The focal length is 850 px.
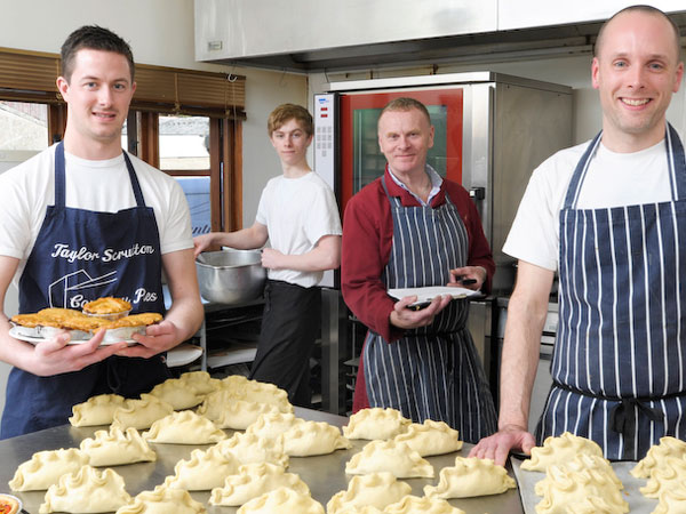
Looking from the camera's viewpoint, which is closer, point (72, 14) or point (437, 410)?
point (437, 410)

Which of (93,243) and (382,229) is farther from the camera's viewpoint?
(382,229)

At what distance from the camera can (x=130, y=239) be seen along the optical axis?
1.95m

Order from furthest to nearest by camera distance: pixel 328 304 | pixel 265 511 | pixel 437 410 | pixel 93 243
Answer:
pixel 328 304 → pixel 437 410 → pixel 93 243 → pixel 265 511

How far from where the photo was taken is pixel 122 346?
166cm

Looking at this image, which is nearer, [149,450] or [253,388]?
[149,450]

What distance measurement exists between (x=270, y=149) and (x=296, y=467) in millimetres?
3883

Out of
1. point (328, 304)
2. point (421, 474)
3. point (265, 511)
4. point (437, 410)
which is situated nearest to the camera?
point (265, 511)

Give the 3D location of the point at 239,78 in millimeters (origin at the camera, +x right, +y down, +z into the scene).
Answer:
(-616, -1065, 5034)

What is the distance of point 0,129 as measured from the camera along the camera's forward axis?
13.5 ft

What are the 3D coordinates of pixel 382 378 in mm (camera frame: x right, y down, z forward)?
(123, 380, 2639)

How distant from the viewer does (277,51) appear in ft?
14.6

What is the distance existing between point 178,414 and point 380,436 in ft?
1.36

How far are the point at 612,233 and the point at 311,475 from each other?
0.79 metres

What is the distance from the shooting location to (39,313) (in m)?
1.68

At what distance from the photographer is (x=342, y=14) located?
13.7 ft

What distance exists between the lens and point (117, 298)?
186cm

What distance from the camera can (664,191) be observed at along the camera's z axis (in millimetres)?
1730

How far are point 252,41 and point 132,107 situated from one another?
738 millimetres

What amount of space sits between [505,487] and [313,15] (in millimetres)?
3277

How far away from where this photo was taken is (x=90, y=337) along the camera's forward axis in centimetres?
165

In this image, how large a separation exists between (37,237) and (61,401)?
0.37 m

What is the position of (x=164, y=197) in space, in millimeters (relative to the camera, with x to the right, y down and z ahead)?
(-430, -144, 2032)
